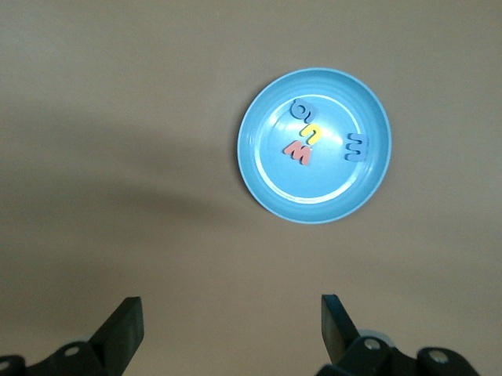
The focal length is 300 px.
- Across and up/down, how far is the blue plate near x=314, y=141 from where the TCP is pointing? A rough figure will do.
- right by 10 centimeters, up by 9 centimeters
- What's the forward offset of the blue plate from the fingertips along the tool axis? A rough figure will do.
- about 25 centimeters
